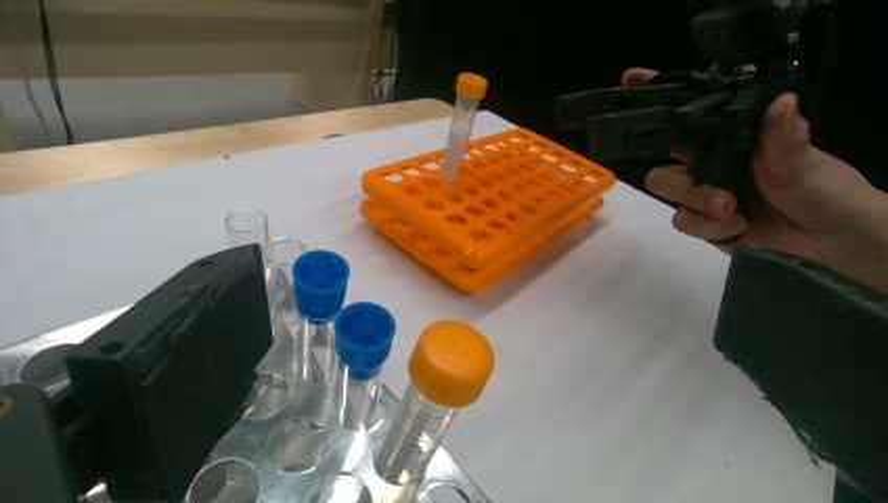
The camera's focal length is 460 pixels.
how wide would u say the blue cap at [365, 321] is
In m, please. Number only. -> 0.015
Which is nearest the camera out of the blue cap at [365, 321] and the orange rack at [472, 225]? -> blue cap
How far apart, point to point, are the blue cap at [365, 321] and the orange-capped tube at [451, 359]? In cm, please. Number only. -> 2.8
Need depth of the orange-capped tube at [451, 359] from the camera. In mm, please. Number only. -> 114
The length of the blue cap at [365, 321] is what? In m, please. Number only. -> 0.021
